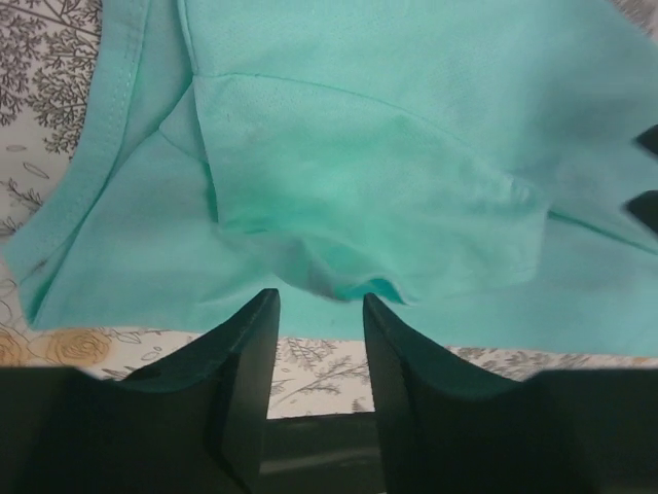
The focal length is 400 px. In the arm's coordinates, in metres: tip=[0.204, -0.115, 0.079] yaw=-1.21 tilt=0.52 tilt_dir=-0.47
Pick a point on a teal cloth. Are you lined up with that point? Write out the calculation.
Teal cloth: pixel (430, 154)
Going straight down, the gripper lands at: (277, 238)
Error right in the picture: about 0.076 m
Error up in the picture: about 0.032 m
Picture right, in the arm's axes = (cos(yaw), sin(yaw)) = (cos(-1.21), sin(-1.21)) = (0.353, -0.936)
Picture up, in the arm's axes = (-sin(yaw), cos(yaw)) = (0.936, 0.353)
Move = error right * picture right + error up * picture up = 0.076 * (0.353, -0.936) + 0.032 * (0.936, 0.353) = (0.057, -0.060) m
New position = tip + move = (0.204, -0.115) + (0.057, -0.060) = (0.261, -0.175) m
Distance to move = sqrt(0.057^2 + (-0.060)^2) = 0.083 m
Lined up (within 0.02 m)? 0.083 >= 0.02, so no
